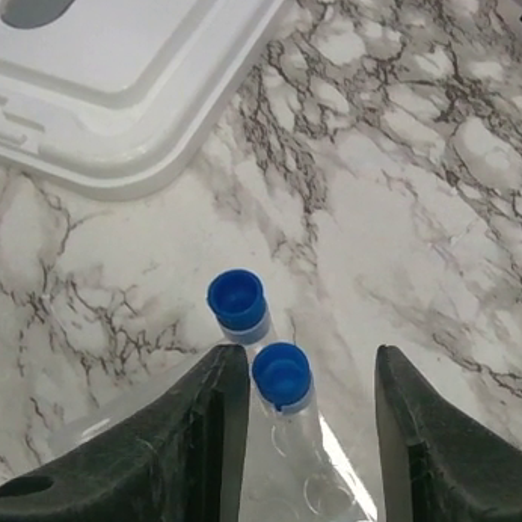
gripper aperture needed for the blue cap seen at (x=282, y=367)? Tell me briefly.

Probably around 13 millimetres.

